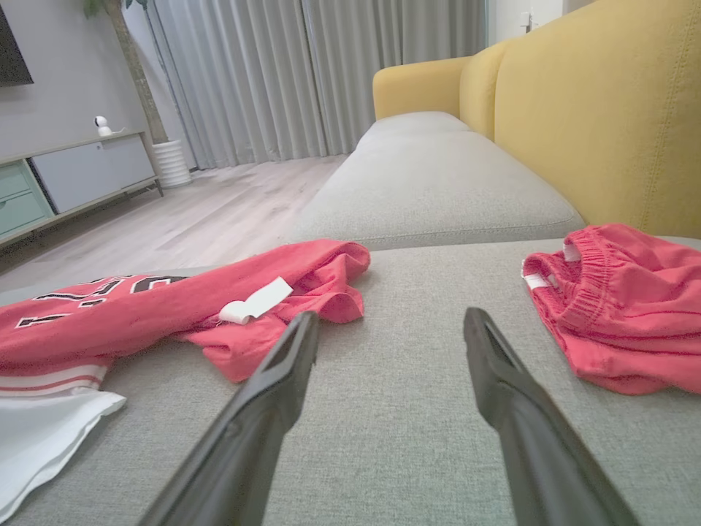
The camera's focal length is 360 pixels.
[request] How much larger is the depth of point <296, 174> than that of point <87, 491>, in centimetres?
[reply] about 287cm
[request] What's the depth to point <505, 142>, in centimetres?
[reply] about 124cm
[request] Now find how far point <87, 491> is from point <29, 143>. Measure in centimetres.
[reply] about 288cm
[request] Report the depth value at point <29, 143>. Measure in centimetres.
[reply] about 232cm
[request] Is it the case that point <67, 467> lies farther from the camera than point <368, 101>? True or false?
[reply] false
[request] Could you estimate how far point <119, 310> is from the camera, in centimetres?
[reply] about 29cm
